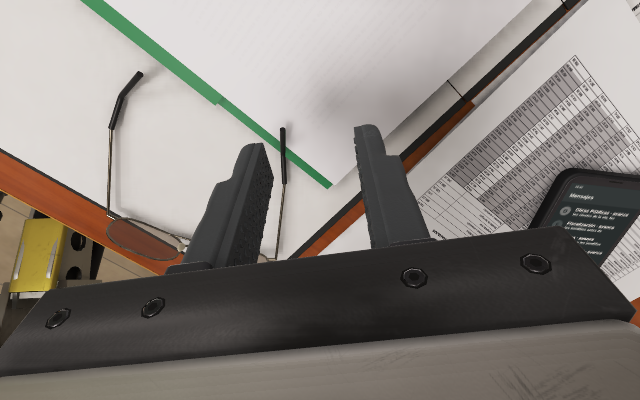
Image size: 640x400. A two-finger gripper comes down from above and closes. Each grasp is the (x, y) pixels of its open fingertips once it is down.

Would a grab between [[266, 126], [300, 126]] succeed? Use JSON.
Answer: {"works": true}

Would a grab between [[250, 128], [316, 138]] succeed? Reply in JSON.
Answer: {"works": true}

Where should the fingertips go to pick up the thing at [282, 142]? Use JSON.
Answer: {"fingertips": [[265, 134], [301, 139]]}

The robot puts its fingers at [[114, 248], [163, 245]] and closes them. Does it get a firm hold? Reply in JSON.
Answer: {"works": false, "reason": "finger_hits_object"}

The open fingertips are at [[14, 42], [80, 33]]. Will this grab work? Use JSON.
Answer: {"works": false, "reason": "misses"}

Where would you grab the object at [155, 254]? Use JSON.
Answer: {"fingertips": [[94, 162], [134, 163]]}

